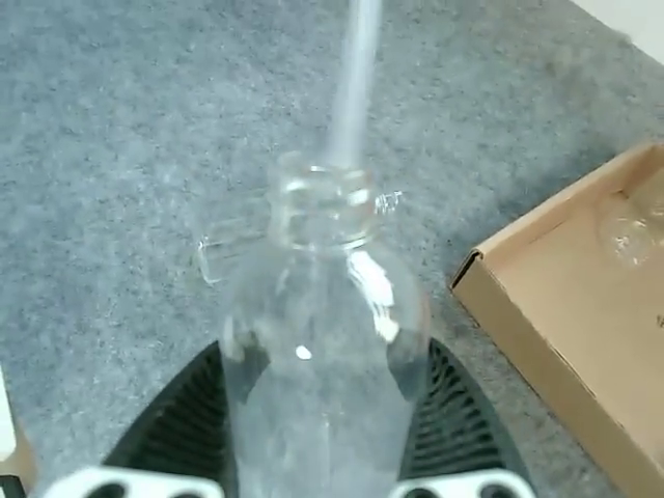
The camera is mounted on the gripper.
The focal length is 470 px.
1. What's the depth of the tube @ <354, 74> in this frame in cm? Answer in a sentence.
The tube @ <354, 74> sits about 33.5cm away.
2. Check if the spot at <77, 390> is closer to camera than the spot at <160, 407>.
nope
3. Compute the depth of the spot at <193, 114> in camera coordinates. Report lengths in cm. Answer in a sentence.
That's 29.6cm.
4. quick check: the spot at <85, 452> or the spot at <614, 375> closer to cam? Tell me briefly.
Going with the spot at <85, 452>.
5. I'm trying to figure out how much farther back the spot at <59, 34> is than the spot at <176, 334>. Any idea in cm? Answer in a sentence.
That's about 9.5cm.
